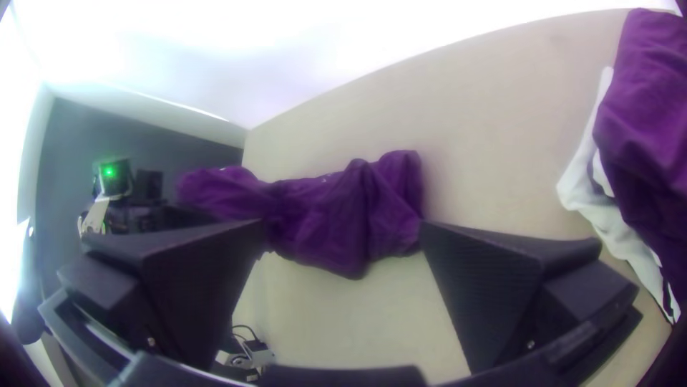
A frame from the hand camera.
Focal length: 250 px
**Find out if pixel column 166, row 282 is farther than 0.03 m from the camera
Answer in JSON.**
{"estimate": true}

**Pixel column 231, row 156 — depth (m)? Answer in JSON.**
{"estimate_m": 1.663}

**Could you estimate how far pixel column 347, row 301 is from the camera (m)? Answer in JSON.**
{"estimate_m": 0.368}

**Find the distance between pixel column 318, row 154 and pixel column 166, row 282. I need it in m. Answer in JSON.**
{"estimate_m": 0.462}

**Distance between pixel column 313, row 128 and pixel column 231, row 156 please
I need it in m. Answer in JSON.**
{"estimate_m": 1.355}

